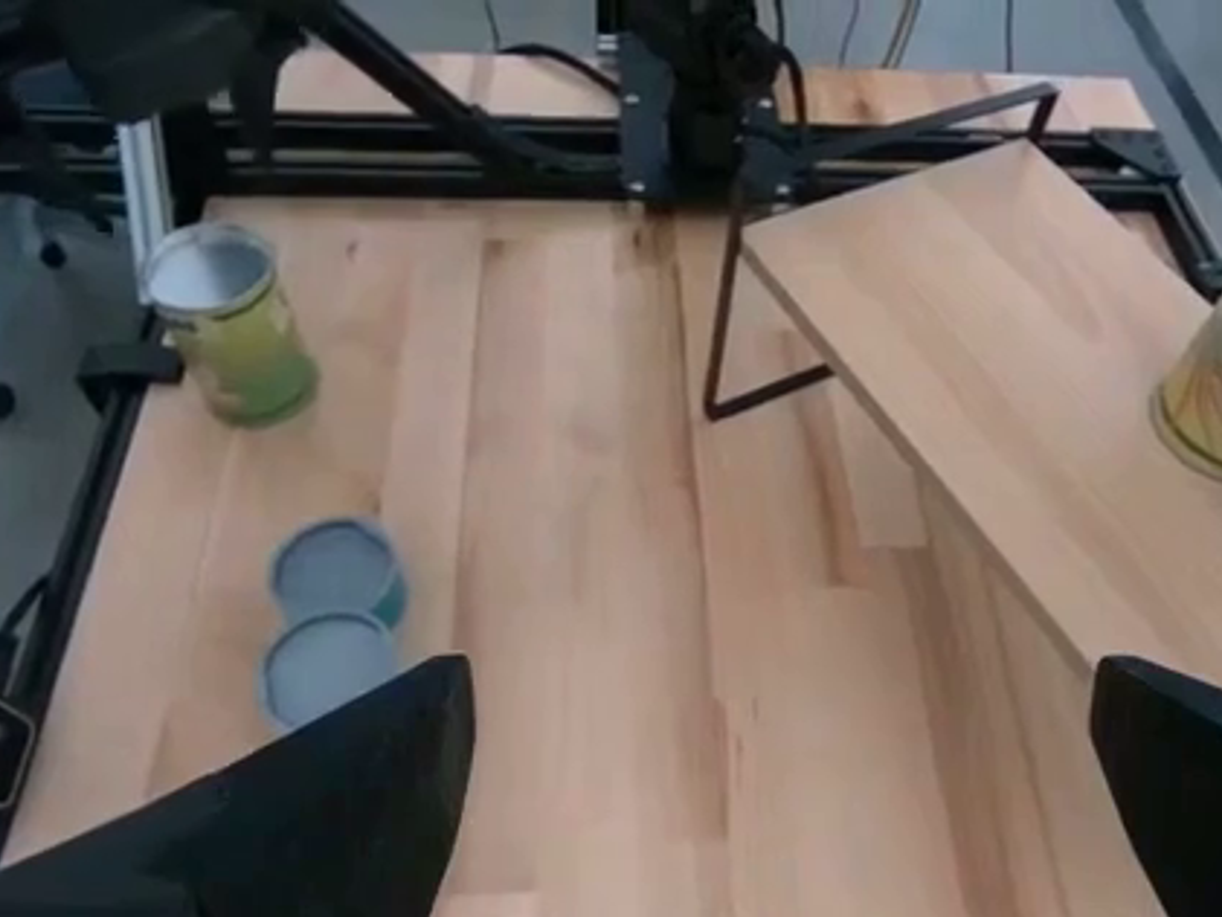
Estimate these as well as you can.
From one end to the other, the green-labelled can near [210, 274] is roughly 11.5 cm.
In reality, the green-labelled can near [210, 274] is 6.3 cm wide.
